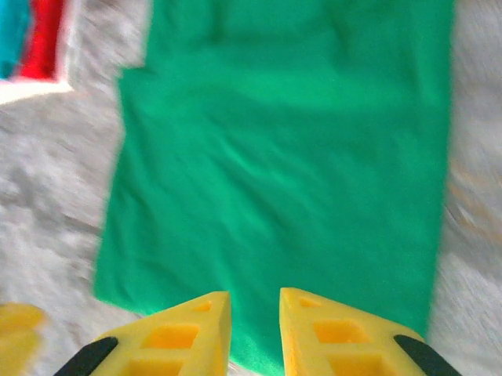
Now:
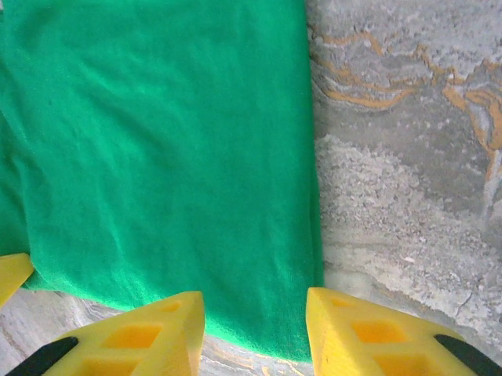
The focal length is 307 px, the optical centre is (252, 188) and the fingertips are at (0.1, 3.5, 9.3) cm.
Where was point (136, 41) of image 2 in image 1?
[280, 136]
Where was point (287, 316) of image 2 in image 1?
out of view
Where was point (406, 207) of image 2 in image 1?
out of view
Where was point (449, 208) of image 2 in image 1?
out of view
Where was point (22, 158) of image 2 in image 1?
[132, 194]
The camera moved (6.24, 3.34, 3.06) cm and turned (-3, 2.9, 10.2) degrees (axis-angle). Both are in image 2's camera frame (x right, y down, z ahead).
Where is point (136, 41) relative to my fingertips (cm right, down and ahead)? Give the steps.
In image 1: (280, 136)
Lens distortion: small
Corrected for the turn = (280, 136) rotated by (3, -2.9, -10.2) degrees = (254, 117)
Parallax in x = 254 − 136 = 118 px
Pixels from centre = 254 − 252 = 2 px
Depth = (focal length × move right − pixels from centre × move ahead) ÷ parallax = (307 × 6.24 − 2 × 3.06) ÷ 118 = (1915.68 − 6.12) ÷ 118 = 1909.56 ÷ 118 = 16.2 cm
Right of the camera ≈ -6.2 cm
Down from the camera ≈ -7.9 cm
Offset = (right, down, depth) − fingertips = (-6.2, -7.9, 16.2) − (0.1, 3.5, 9.3) = (-6.3, -11.4, 6.9) cm
Between the fingers? no
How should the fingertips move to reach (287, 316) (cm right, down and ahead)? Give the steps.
In image 1: out of view, so can't triangulate
Depth ≈ 13.2 cm
Right of the camera = (x − centre x) × depth ÷ focal length = (287 − 252) × 13.2 ÷ 307 = 1.5 cm
Down from the camera = (y − centre y) × depth ÷ focal length = (316 − 188) × 13.2 ÷ 307 = 5.5 cm
Offset = (right, down, depth) − fingertips = (1.5, 5.5, 13.2) − (0.1, 3.5, 9.3) = (1.4, 2.0, 3.9) cm
Between the fingers? no
